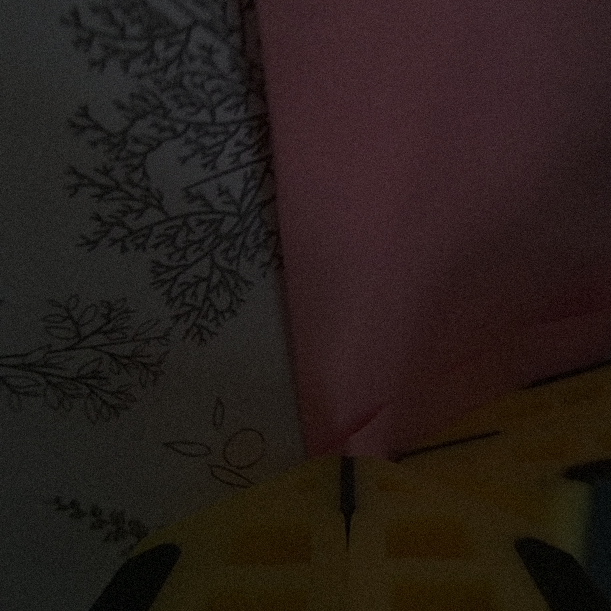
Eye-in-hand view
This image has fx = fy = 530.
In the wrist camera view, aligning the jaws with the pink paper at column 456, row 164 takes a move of two centimetres to the right and five centimetres up.
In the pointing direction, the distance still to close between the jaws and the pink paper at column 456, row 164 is three centimetres.
